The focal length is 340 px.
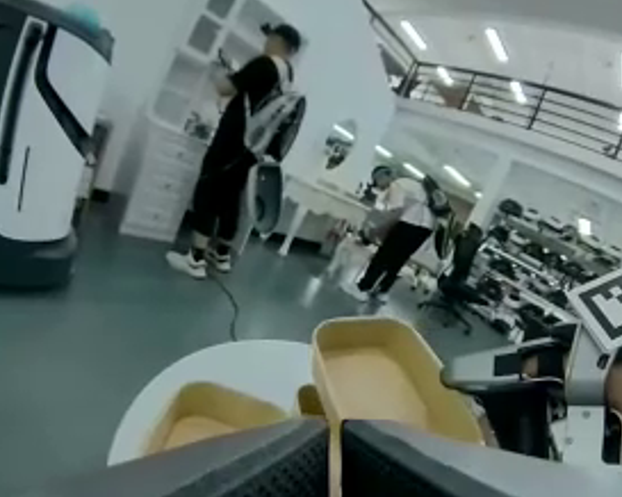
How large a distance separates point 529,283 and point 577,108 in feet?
8.758

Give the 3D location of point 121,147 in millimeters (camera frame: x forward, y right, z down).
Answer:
(2327, -1394, -743)

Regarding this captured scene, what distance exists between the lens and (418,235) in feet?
9.682

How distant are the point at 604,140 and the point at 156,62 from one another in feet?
18.456

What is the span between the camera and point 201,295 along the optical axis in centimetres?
192.6

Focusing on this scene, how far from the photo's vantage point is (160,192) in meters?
2.150

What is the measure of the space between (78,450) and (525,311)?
5.119 m

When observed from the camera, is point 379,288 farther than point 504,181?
No

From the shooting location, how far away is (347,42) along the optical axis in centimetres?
305.7

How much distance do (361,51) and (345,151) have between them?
3.560ft

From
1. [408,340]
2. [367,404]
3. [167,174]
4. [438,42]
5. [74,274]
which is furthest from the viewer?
[438,42]

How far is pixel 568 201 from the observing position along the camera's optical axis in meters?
4.495

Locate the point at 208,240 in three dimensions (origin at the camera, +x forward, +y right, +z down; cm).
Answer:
(220.8, -66.9, -5.2)

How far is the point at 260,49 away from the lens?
8.100ft

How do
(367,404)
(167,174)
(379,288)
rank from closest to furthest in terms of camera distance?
(367,404), (167,174), (379,288)

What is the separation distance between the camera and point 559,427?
0.202 meters

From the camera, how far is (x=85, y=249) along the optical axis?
5.685 ft

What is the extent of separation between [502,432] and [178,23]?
9.085 ft

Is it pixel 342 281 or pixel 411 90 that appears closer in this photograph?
pixel 342 281

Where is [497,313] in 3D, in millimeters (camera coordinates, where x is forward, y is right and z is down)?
(4582, 2720, 955)

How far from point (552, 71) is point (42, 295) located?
337.84 inches

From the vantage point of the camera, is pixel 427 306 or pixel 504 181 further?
pixel 504 181

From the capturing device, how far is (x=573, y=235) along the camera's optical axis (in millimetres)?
3969
